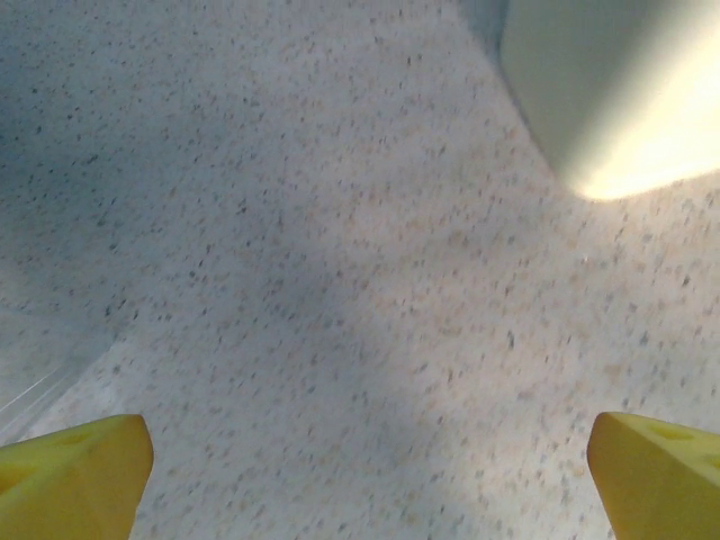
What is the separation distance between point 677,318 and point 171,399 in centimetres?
23.8

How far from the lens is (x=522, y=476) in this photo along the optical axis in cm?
18.4

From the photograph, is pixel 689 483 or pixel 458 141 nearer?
pixel 689 483

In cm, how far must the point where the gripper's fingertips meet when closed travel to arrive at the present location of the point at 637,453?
5.0

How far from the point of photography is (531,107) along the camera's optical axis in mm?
229

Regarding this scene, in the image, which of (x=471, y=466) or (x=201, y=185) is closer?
(x=471, y=466)

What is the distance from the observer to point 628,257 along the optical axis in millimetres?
209

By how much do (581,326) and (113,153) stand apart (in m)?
0.271

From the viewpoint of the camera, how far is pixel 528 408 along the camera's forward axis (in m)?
0.193

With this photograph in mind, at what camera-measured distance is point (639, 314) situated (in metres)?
0.201

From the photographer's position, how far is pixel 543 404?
19.2 centimetres

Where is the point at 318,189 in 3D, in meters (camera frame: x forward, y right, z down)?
(0.237, -0.023, -0.046)

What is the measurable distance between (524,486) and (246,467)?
12.1 centimetres

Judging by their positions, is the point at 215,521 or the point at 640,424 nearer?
the point at 640,424

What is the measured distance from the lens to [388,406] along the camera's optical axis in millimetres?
199

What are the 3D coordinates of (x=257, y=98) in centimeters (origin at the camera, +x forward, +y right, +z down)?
(26.0, -6.2, -10.4)

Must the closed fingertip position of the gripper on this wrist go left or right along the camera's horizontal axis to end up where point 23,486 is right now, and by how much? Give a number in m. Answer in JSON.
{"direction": "left", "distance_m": 0.051}

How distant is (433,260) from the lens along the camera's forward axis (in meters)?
0.218

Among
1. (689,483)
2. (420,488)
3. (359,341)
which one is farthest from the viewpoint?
(359,341)

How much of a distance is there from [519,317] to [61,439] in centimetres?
18.0

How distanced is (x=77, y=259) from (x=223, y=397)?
0.116 metres

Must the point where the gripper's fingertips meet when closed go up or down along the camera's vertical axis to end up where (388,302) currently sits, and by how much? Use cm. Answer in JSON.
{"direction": "up", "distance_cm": 2.1}

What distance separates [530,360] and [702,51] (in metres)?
0.129

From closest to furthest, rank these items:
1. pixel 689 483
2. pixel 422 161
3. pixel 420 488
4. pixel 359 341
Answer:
pixel 689 483 → pixel 420 488 → pixel 359 341 → pixel 422 161

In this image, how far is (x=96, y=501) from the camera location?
7.7cm

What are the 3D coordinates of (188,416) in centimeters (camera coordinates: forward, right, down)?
(20.6, -8.1, 6.7)

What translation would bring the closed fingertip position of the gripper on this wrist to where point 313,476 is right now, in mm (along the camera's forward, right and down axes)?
(100, -23, 54)
